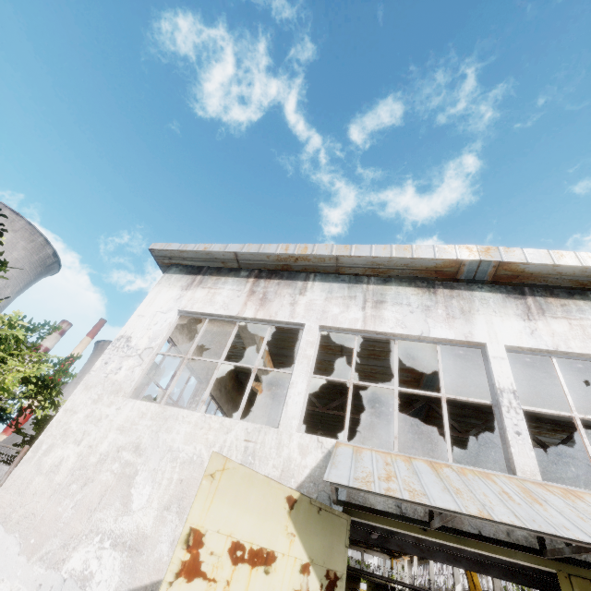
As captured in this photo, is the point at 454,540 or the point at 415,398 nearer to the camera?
the point at 454,540

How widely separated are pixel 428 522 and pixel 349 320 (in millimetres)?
4110

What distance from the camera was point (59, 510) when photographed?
530cm

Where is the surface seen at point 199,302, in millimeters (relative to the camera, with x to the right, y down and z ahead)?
(-2789, 200, 8539)

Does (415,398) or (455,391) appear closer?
(455,391)

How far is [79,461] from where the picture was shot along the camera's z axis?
5848mm

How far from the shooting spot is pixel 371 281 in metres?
8.27

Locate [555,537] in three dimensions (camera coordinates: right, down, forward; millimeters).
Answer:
(2818, 2628, 3203)

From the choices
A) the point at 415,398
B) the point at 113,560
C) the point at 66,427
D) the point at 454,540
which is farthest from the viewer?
the point at 415,398

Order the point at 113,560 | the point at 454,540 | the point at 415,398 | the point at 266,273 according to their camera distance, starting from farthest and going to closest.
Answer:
the point at 415,398
the point at 266,273
the point at 113,560
the point at 454,540

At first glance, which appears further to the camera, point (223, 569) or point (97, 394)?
point (97, 394)

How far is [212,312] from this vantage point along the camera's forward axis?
26.9 feet

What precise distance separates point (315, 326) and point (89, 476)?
18.0 ft

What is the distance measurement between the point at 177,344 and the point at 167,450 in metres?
4.86

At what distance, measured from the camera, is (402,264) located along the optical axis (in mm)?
8055

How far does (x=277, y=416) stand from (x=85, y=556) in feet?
30.0

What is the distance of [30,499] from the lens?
5.48m

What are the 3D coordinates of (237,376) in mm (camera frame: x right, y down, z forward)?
(-2988, 4183, 15297)

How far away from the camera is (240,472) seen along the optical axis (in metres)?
3.59

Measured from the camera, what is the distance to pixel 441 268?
7.88 meters

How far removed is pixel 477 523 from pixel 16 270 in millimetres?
86419

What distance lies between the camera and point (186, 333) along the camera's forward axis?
10609mm

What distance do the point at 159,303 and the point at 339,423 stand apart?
1302cm
